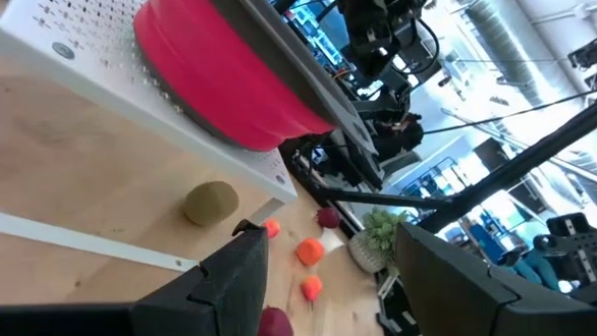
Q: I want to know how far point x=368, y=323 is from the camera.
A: 569 millimetres
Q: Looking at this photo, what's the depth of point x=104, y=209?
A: 291 millimetres
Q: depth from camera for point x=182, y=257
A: 328 millimetres
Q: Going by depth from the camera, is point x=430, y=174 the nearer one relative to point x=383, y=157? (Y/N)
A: N
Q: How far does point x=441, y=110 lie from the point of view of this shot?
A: 4625 millimetres
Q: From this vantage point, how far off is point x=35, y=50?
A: 148 millimetres
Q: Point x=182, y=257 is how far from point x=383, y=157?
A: 3495 millimetres
